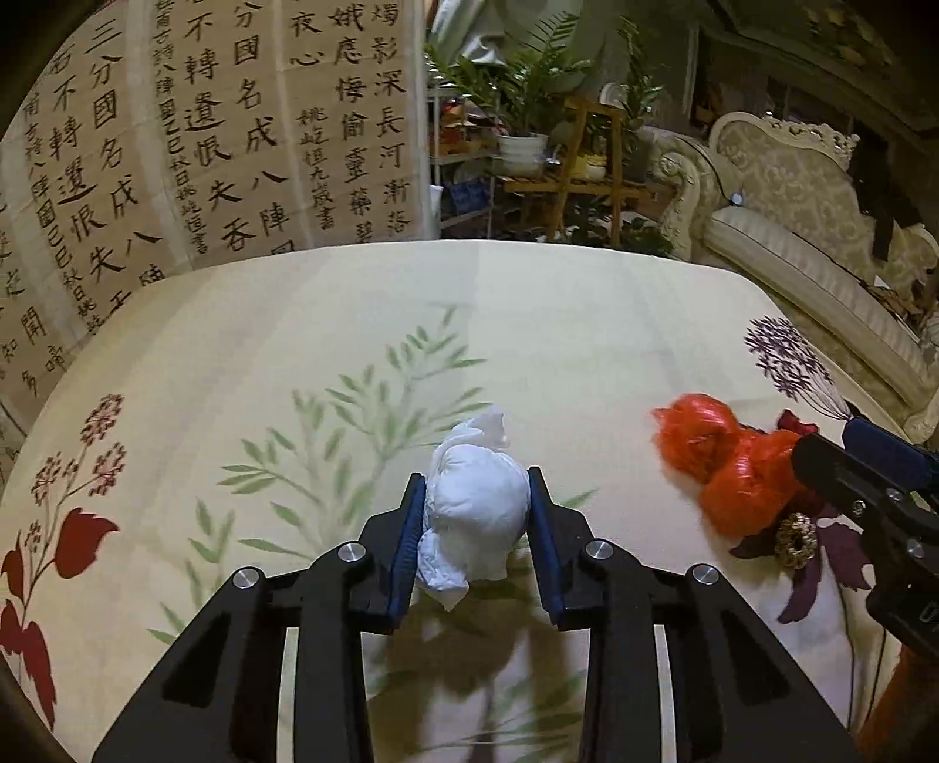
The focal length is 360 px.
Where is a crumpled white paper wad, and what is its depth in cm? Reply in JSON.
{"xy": [479, 511], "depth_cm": 8.9}
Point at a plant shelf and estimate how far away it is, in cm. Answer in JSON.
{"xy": [564, 165], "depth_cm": 90.4}
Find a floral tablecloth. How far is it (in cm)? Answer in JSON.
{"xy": [294, 329], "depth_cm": 22.5}
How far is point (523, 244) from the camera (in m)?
0.311
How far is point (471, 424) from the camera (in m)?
0.117
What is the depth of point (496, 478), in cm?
9.6
